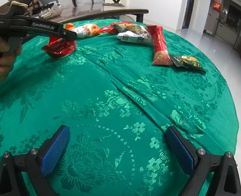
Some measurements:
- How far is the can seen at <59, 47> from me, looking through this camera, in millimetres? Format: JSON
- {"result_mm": 191}
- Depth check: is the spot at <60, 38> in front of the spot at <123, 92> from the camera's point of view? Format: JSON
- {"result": false}
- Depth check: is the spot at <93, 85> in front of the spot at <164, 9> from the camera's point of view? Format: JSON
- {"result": true}
